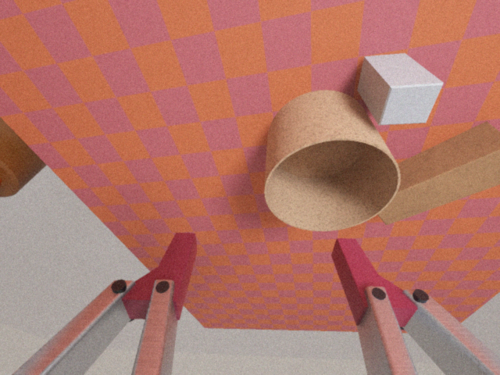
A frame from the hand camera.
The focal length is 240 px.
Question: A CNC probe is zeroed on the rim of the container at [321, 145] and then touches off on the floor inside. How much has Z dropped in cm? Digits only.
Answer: 6.2

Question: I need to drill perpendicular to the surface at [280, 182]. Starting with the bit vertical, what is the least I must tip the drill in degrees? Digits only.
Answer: 89

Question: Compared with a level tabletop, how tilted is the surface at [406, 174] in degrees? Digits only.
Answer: 90

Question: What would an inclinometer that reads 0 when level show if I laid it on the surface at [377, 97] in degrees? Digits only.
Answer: 90

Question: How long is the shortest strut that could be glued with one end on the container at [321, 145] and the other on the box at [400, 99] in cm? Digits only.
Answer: 0.5

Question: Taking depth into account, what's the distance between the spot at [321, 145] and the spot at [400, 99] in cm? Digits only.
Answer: 8.3

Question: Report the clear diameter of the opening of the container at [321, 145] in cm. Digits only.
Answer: 8.6

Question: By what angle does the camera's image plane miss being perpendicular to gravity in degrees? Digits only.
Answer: 44

